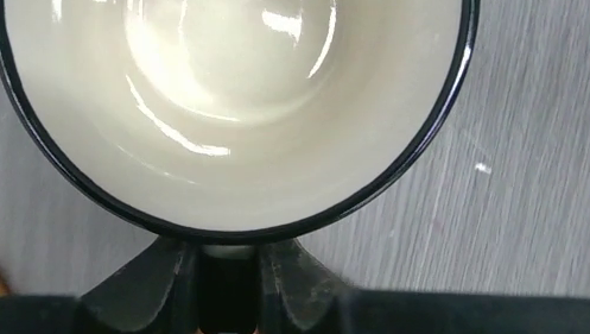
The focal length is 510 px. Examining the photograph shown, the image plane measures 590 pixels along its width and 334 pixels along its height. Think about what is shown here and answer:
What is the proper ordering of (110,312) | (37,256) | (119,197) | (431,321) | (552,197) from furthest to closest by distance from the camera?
1. (552,197)
2. (37,256)
3. (119,197)
4. (110,312)
5. (431,321)

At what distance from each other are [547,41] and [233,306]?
215 millimetres

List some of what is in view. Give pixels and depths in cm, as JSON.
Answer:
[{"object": "cream cup", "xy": [230, 42], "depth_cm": 10.5}, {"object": "bench", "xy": [563, 101], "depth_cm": 25.9}]

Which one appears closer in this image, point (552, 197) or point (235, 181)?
point (235, 181)

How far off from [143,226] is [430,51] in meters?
0.061

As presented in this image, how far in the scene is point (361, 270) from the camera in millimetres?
265

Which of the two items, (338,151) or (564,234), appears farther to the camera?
(564,234)

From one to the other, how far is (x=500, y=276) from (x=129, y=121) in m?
0.229

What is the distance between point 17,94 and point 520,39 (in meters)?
0.231

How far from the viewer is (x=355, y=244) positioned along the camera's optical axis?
0.262 meters

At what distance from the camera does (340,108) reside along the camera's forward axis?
0.100 meters

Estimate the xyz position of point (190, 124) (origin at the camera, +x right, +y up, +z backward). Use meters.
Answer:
(-0.021, 0.009, -0.102)

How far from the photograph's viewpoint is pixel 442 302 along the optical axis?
0.118 feet

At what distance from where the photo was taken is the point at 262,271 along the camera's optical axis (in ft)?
0.307

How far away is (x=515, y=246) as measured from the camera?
27.0 cm

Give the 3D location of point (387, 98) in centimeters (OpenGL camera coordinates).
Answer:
(1.7, 1.3, -9.6)

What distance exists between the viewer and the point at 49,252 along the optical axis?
0.248 meters

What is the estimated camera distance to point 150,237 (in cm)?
25.1
